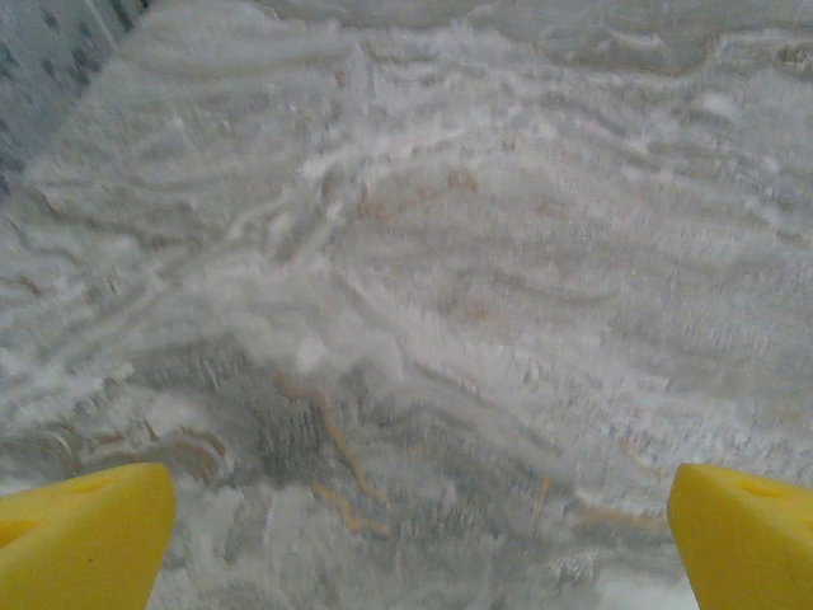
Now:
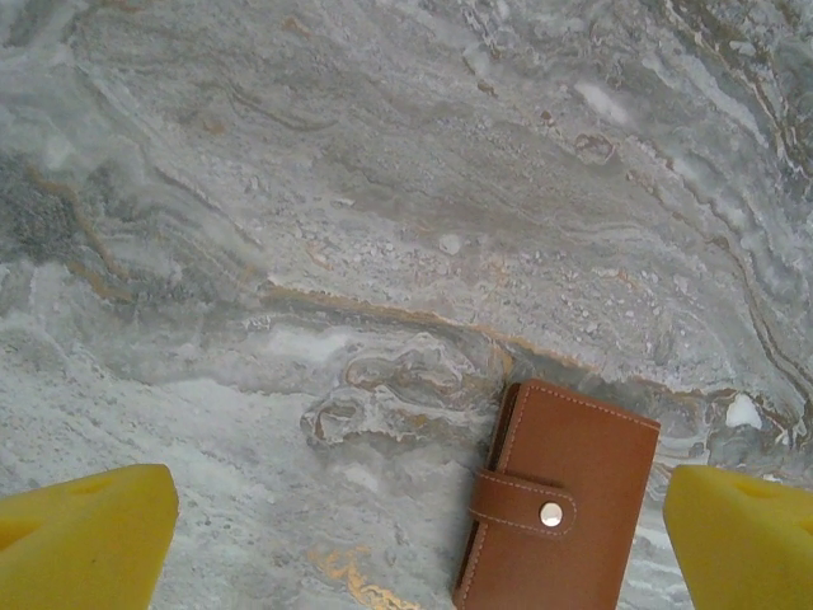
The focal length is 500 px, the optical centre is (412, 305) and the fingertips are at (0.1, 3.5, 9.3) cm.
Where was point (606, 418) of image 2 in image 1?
out of view
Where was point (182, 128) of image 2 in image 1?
[442, 316]
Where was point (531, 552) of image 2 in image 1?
out of view
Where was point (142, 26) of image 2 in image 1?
[396, 228]
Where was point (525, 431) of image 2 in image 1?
out of view
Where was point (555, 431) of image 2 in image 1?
out of view
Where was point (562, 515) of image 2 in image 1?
out of view
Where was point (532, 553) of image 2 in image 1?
out of view
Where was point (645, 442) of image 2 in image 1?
out of view
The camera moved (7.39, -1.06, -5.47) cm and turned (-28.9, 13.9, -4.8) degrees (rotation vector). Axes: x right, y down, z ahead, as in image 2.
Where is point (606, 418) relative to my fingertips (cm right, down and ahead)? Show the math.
Same point in image 1: out of view, so can't triangulate
Depth ≈ 22.3 cm
Right of the camera = (x − centre x) × depth ÷ focal length = (606 − 412) × 22.3 ÷ 500 = 8.7 cm
Down from the camera = (y − centre y) × depth ÷ focal length = (418 − 305) × 22.3 ÷ 500 = 5.0 cm
Offset = (right, down, depth) − fingertips = (8.7, 5.0, 22.3) − (0.1, 3.5, 9.3) = (8.6, 1.5, 13.0) cm
Would closing now pinch that exact spot? no
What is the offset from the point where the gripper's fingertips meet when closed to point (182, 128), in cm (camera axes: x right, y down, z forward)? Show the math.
Same point in image 1: (442, 316)
Lens distortion: small
Corrected for the turn = (442, 316) rotated by (28.9, -13.9, 4.8) degrees = (324, 37)
Parallax in x = 324 − 182 = 142 px
Pixels from centre = 324 − 412 = -88 px
Depth = (focal length × move right − pixels from centre × move ahead) ÷ parallax = (500 × 7.39 − (-88) × (-5.47)) ÷ 142 = (3695 − 481.36) ÷ 142 = 3213.64 ÷ 142 = 22.6 cm
Right of the camera ≈ -10.6 cm
Down from the camera ≈ -8.1 cm
Offset = (right, down, depth) − fingertips = (-10.6, -8.1, 22.6) − (0.1, 3.5, 9.3) = (-10.7, -11.6, 13.3) cm
Would closing now pinch that exact spot? no
